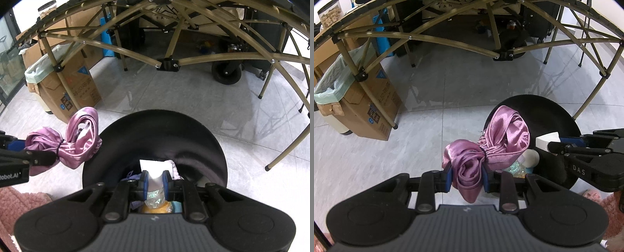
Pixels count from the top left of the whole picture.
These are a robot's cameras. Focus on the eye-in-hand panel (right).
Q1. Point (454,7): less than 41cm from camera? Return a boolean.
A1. False

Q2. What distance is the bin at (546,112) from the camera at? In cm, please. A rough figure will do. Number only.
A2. 31

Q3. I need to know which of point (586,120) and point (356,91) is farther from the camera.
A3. point (586,120)

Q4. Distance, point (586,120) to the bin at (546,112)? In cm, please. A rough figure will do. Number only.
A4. 51

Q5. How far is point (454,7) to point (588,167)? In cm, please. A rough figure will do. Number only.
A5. 85

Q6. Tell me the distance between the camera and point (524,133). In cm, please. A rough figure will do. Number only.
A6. 17

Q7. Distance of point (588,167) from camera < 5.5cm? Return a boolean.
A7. False

